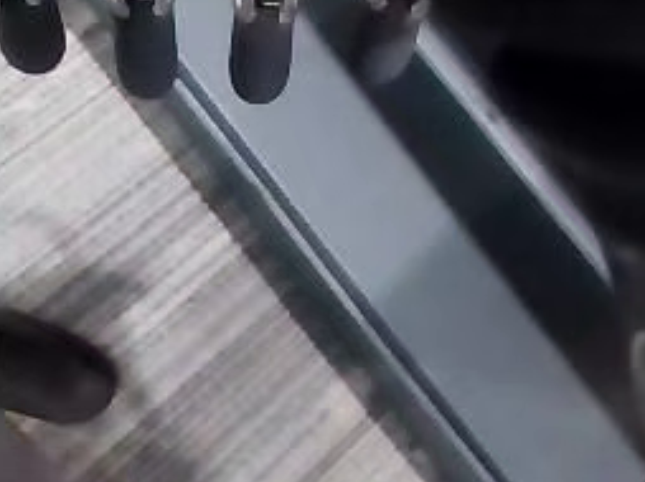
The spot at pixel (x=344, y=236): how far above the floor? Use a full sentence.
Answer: Relative to the floor, the height of the spot at pixel (x=344, y=236) is 14.3cm.
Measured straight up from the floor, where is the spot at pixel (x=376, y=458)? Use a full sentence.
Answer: Measured up from the floor, the spot at pixel (x=376, y=458) is at 0.0cm.
